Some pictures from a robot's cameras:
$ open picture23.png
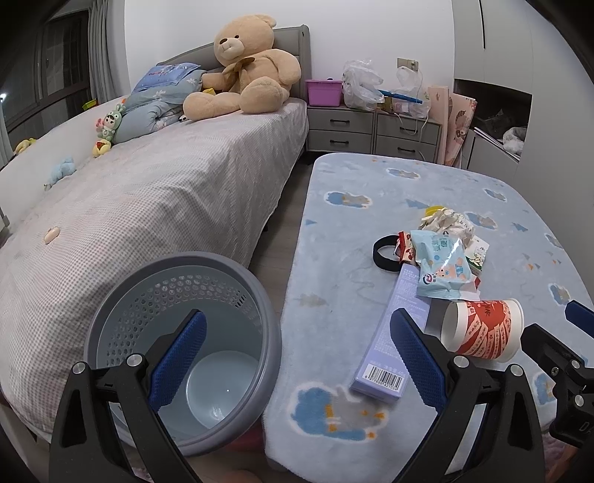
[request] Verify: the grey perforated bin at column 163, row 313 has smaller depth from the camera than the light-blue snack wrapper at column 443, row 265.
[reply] no
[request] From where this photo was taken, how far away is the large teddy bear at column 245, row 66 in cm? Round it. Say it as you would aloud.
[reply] one hundred five centimetres
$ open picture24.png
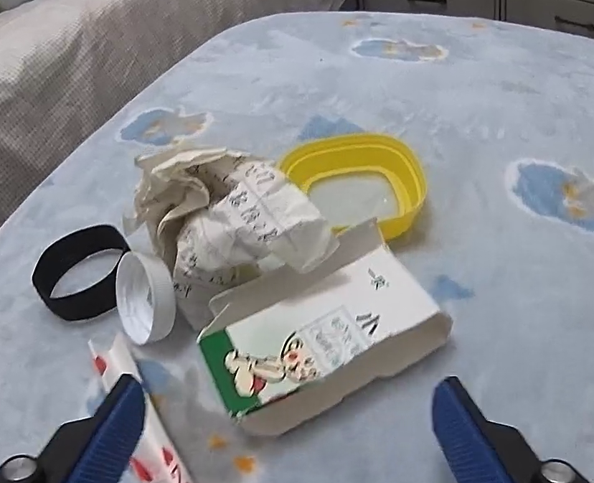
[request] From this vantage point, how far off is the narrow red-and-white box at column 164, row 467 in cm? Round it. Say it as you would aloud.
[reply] thirteen centimetres
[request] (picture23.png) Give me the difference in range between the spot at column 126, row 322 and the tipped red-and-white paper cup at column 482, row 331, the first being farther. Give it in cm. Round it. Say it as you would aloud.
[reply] eleven centimetres
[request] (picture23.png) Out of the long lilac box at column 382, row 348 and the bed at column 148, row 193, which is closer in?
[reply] the long lilac box
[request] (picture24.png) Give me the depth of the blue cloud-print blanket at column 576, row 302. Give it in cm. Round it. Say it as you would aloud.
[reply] sixteen centimetres
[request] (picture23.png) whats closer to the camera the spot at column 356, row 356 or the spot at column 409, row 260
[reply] the spot at column 356, row 356
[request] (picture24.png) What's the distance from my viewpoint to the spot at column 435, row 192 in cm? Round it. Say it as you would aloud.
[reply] twenty-three centimetres
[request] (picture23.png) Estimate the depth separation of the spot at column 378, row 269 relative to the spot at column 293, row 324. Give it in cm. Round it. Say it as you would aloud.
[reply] five centimetres
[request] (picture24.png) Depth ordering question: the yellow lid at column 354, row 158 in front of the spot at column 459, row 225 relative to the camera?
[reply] no
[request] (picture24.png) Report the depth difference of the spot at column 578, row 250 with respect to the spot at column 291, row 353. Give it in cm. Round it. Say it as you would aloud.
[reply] four centimetres
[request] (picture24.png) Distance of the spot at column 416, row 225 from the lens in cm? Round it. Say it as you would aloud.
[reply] twenty-one centimetres
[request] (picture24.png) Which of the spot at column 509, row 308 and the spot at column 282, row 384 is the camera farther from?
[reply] the spot at column 509, row 308
